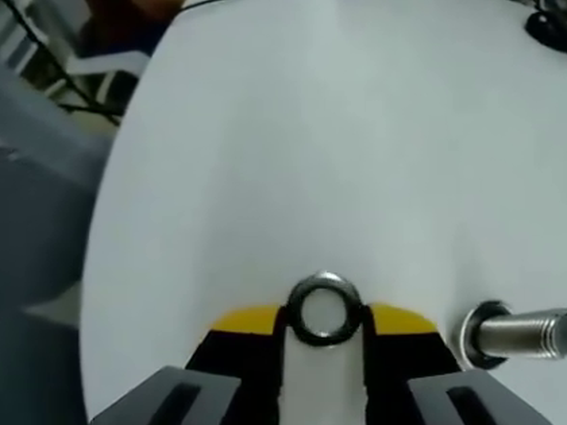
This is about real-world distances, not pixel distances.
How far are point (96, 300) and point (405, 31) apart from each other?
319 millimetres

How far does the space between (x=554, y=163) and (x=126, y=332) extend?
1.018 feet

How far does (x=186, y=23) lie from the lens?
243 millimetres

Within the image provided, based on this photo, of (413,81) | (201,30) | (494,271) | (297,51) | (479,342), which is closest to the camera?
(479,342)

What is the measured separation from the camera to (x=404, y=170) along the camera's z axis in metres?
0.155

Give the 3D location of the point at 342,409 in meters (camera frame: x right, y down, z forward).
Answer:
(0.025, 0.097, 0.114)

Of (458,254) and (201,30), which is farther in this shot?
(201,30)

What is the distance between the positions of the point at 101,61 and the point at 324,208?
0.581 metres

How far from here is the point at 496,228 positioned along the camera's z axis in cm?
13.4

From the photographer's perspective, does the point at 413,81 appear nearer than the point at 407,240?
No

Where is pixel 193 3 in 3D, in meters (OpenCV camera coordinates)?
(-0.115, -0.240, 0.260)

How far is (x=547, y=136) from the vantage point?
0.148m

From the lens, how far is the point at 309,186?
0.519 feet

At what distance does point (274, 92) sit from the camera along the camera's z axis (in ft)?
0.616

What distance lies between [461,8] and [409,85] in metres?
0.177

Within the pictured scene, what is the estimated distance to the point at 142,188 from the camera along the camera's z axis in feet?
0.565

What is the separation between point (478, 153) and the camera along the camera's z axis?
15.2 centimetres

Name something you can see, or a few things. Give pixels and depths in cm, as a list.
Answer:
- upright steel bolt [529,332]: 6.7 cm
- silver metal washer [324,282]: 13.2 cm
